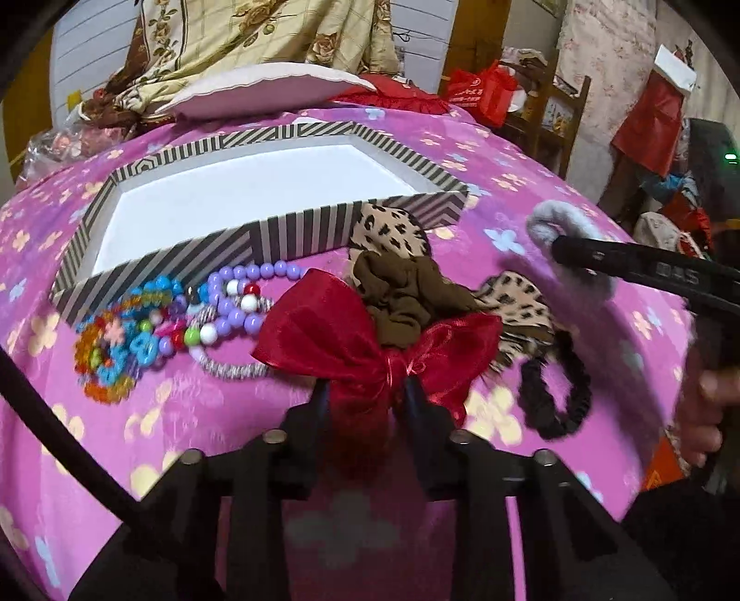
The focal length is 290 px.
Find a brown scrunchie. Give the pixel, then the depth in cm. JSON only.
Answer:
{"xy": [403, 296], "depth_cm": 12.2}

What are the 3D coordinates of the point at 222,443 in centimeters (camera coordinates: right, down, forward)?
(-6.5, 5.8, 10.4)

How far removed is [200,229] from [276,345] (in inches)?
6.23

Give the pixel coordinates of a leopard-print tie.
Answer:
[523, 301]

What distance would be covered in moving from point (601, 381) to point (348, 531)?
19.2 cm

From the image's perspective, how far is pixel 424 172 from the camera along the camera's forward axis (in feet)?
0.846

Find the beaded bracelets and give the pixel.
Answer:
(185, 319)

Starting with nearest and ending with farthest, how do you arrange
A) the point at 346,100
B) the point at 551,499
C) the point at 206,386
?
the point at 551,499
the point at 206,386
the point at 346,100

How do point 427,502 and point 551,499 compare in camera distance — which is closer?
point 551,499

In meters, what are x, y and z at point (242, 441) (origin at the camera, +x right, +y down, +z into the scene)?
(-0.056, 0.057, 0.106)

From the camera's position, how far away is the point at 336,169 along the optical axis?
0.940 feet

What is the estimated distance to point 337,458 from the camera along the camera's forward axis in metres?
0.110

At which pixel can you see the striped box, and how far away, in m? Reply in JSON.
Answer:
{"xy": [296, 227], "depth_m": 0.160}

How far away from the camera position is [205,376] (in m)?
0.122

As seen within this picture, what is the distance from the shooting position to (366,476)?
106mm

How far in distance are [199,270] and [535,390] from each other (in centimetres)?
20.2

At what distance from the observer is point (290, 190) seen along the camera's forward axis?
0.244 m

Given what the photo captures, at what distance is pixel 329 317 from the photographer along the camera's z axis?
10.3 centimetres

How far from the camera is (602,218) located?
0.408 meters

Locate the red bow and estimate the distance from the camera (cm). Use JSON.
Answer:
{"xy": [328, 328], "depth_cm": 10.3}

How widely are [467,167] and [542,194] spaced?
0.457ft

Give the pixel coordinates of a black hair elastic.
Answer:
(555, 398)

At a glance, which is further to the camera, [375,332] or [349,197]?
[349,197]
